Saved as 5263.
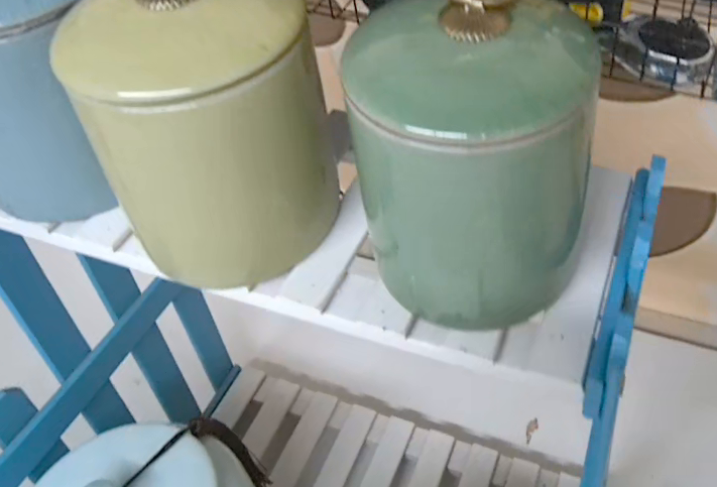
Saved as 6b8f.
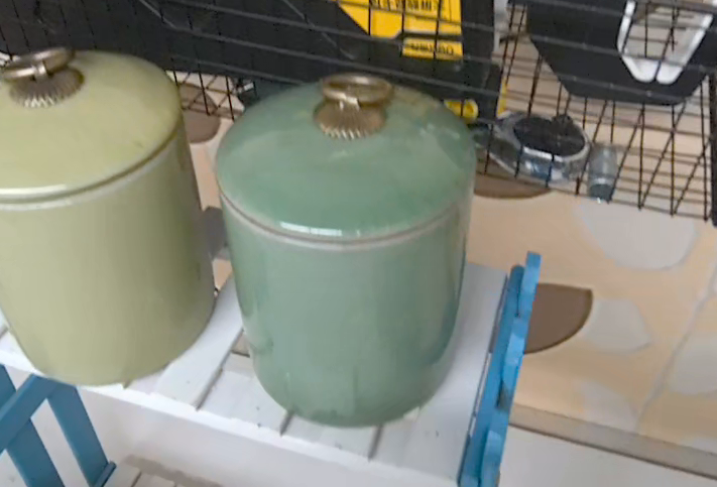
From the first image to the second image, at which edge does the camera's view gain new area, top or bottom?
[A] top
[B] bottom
[A] top
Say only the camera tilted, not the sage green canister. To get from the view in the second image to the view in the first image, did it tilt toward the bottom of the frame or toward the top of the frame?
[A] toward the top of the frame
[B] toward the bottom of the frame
[B] toward the bottom of the frame
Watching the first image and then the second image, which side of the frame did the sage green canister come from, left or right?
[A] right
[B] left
[A] right
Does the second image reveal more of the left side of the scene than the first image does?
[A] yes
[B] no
[B] no
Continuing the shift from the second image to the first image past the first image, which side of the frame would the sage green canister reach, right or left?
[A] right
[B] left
[A] right
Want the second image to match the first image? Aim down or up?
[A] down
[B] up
[A] down
